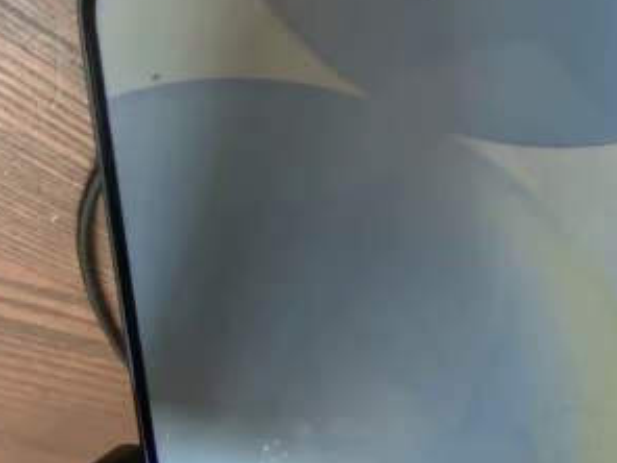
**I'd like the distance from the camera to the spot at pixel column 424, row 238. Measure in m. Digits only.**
0.072

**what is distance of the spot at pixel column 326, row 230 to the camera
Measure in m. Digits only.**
0.075

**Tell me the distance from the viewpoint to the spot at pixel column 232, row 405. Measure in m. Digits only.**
0.086

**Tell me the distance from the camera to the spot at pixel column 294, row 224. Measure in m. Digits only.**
0.075

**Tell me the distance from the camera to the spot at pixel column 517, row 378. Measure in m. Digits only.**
0.076

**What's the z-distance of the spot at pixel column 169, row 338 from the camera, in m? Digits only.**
0.084

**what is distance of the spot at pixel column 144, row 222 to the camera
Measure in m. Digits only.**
0.079

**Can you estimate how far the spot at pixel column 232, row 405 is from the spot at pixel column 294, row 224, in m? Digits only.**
0.026

